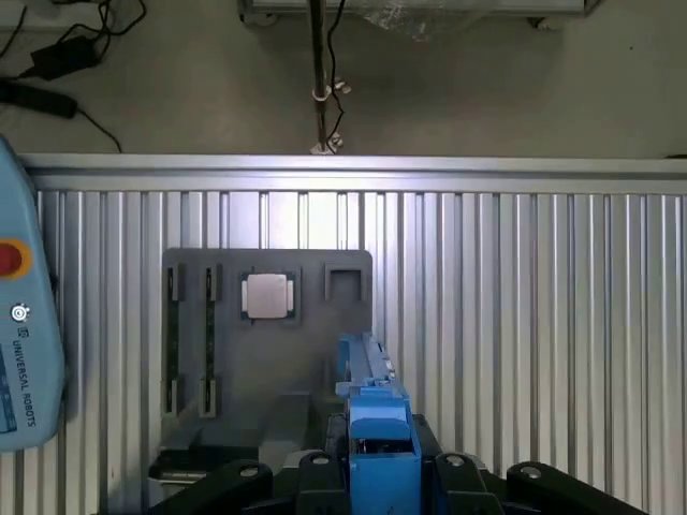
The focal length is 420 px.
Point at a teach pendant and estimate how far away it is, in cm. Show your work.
Position in the image: (22, 332)
Edge pixels: (32, 185), (32, 446)
Span in the image = 446 - 185 = 261 px
True span ≈ 24.0 cm
Distance from the camera = focal length · true span / span in the image = 420 · 24.0 / 261 = 38.6 cm
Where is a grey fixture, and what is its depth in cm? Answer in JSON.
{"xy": [268, 344], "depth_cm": 41.6}
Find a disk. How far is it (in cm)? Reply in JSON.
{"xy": [374, 412], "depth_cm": 12.6}
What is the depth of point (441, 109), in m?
1.307
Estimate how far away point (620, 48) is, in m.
1.352
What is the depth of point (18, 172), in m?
0.378
